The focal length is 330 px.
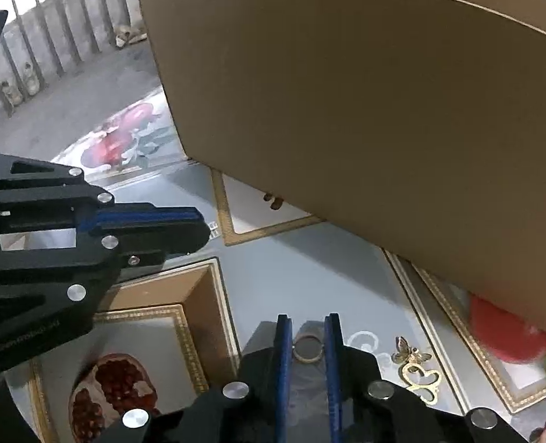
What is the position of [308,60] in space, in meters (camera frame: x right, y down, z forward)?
(0.011, -0.058, 0.109)

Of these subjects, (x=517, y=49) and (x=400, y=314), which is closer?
(x=517, y=49)

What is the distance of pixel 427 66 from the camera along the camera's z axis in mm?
82

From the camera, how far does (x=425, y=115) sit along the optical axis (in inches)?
3.72

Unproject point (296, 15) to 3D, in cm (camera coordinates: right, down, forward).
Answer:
(0.6, -7.1, 9.7)

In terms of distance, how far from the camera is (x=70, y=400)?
122 mm

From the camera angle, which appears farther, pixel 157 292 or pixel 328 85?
pixel 157 292

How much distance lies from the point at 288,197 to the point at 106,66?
2105mm

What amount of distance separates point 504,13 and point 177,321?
1.013 feet

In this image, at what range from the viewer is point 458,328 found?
0.126 metres

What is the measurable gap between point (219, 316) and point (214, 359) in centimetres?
2.0

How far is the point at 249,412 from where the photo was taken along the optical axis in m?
0.072

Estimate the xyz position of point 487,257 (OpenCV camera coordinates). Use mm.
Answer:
(87, 13, 115)

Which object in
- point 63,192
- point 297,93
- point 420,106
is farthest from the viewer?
point 63,192

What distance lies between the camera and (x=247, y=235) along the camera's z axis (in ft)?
0.570

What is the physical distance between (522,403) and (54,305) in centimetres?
19.1

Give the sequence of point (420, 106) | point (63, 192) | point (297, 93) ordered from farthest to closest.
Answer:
point (63, 192), point (297, 93), point (420, 106)

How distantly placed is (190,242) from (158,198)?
5.4cm

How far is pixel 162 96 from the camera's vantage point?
287 mm

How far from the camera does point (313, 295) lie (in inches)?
5.69

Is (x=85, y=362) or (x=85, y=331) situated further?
(x=85, y=362)

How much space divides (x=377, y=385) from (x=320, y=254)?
0.089 meters

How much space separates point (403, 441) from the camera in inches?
2.14
